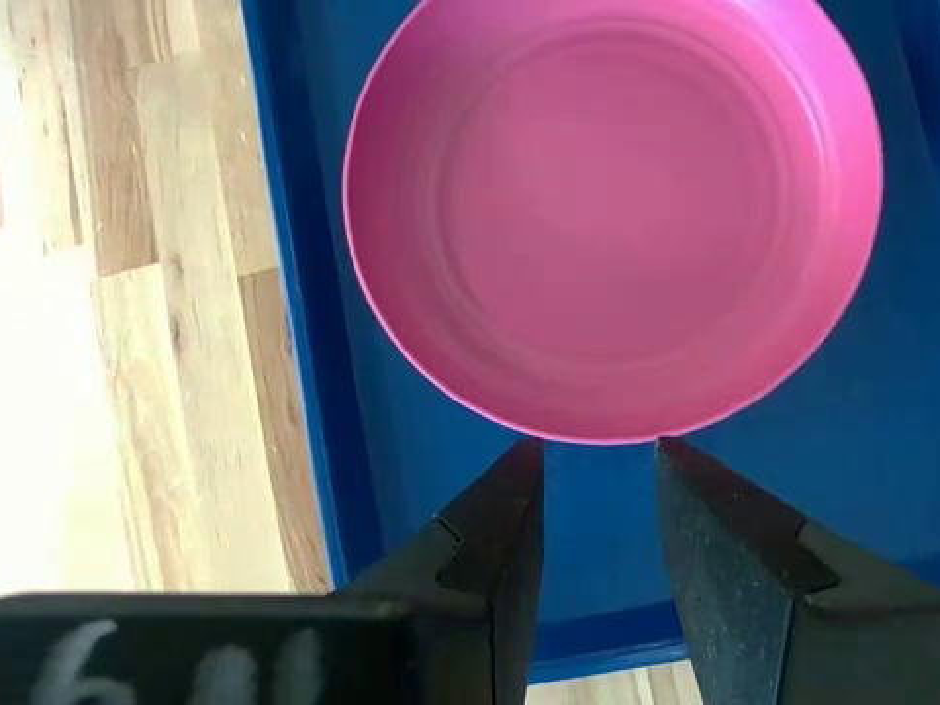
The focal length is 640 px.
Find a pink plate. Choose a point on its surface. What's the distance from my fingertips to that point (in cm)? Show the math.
Where the fingertips would meet: at (608, 469), depth ≈ 11.0 cm
Pink plate: at (615, 155), depth ≈ 33.7 cm
Ahead = object depth − fingertip depth = 33.7 − 11.0 = 22.7 cm
Right of the fingertips ≈ 2.5 cm
Down from the fingertips ≈ -12.7 cm
Straight-line distance = √(ahead² + right² + down²) = √(22.7² + 2.5² + (-12.7)²) = 26.1 cm
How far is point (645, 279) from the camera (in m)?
0.329
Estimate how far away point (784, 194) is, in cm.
32.5
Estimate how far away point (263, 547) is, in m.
0.340
